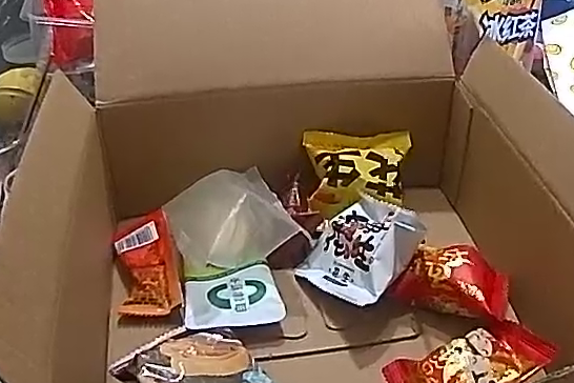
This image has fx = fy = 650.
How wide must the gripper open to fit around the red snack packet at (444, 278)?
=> Roughly 3.8 centimetres.
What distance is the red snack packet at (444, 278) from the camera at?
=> Roughly 33.7 centimetres.
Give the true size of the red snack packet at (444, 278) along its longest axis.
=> Roughly 5.7 centimetres.
